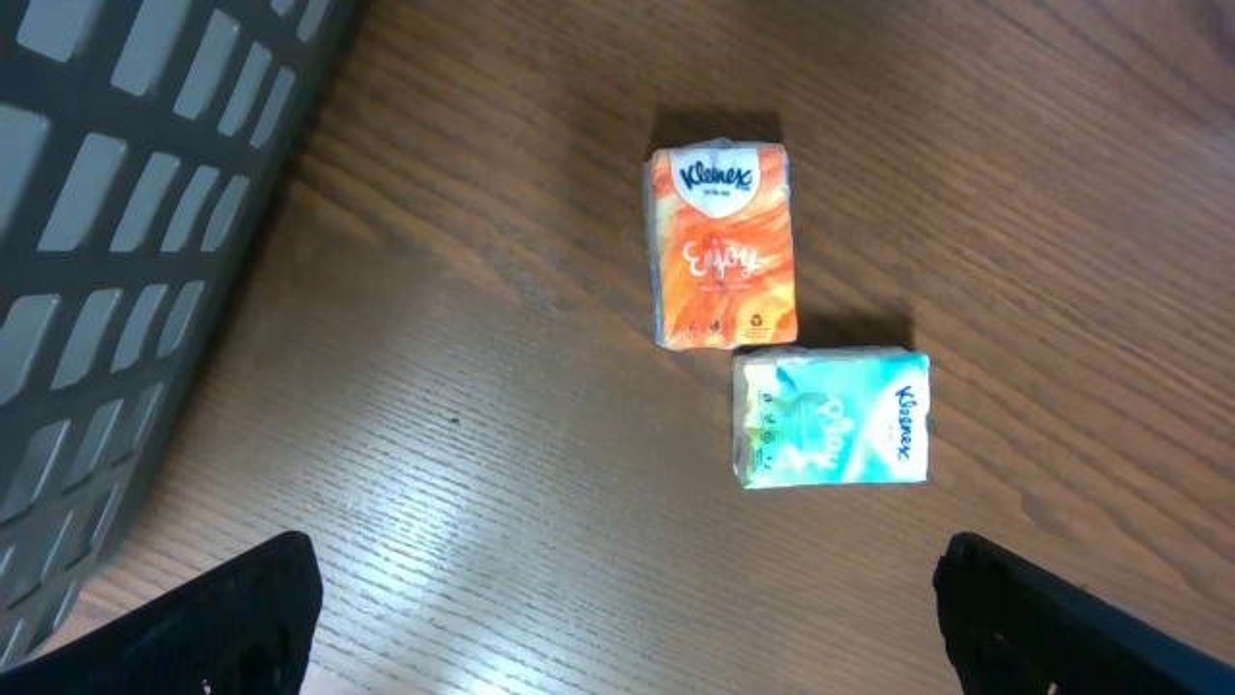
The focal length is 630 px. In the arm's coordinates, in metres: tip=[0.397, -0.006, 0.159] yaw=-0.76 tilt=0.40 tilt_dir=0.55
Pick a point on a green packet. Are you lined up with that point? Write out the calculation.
Green packet: pixel (830, 404)
Spot straight below the gripper: (576, 403)
Gap right in the image: about 0.096 m
Gap up in the image: about 0.004 m
Image right, in the arm's axes = (cos(yaw), sin(yaw)) = (cos(-0.76), sin(-0.76)) = (0.725, -0.689)
Image up, in the arm's axes = (-sin(yaw), cos(yaw)) = (0.689, 0.725)
Move = gap right * image right + gap up * image up = 0.096 * (0.725, -0.689) + 0.004 * (0.689, 0.725) = (0.072, -0.063) m
New position = tip + move = (0.397, -0.006) + (0.072, -0.063) = (0.469, -0.069) m
Distance to move = sqrt(0.072^2 + (-0.063)^2) = 0.096 m
Lined up (within 0.02 m)? 0.096 >= 0.02, so no
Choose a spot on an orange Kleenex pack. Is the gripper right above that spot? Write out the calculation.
Orange Kleenex pack: pixel (714, 182)
Spot straight below the gripper: (576, 403)
Gap right in the image: about 0.050 m
Gap up in the image: about 0.086 m
Image right, in the arm's axes = (cos(yaw), sin(yaw)) = (cos(-0.76), sin(-0.76)) = (0.725, -0.689)
Image up, in the arm's axes = (-sin(yaw), cos(yaw)) = (0.689, 0.725)
Move = gap right * image right + gap up * image up = 0.050 * (0.725, -0.689) + 0.086 * (0.689, 0.725) = (0.096, 0.028) m
New position = tip + move = (0.397, -0.006) + (0.096, 0.028) = (0.493, 0.022) m
Distance to move = sqrt(0.096^2 + 0.028^2) = 0.100 m
Lined up (within 0.02 m)? 0.100 >= 0.02, so no
